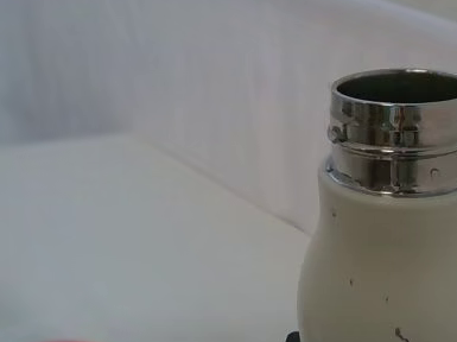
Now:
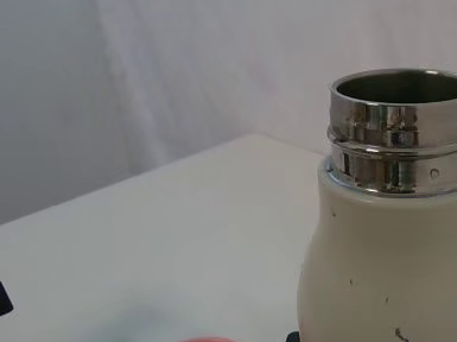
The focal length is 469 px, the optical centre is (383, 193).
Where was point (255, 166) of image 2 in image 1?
[126, 167]
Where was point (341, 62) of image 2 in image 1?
[241, 92]
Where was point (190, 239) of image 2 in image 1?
[40, 230]
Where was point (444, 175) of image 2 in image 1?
moved
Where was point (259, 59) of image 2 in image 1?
[156, 63]
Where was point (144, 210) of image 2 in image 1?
out of view
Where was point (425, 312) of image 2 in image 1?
moved
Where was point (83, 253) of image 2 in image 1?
out of view
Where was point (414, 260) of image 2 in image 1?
moved
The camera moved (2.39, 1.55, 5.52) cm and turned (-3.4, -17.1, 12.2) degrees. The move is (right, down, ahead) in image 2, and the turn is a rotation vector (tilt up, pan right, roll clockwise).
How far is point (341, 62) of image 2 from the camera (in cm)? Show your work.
Same point in image 1: (241, 92)
Lens distortion: small
Without the rotation = (241, 92) rotated by (3.4, 17.1, -12.2) degrees = (363, 85)
Disparity in y = 85 - 62 = 23 px
Pixels from centre = 85 - 193 = -108 px
Depth = (focal length * move down - pixels from centre * move ahead) / disparity = (469 * 1.55 - (-108) * 5.52) / 23 = (726.95 - (-596.16)) / 23 = 1323.11 / 23 = 57.5 cm
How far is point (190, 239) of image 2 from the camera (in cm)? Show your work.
Same point in image 1: (40, 230)
Lens distortion: too large to triangulate
Depth by eye ≈ 50.1 cm
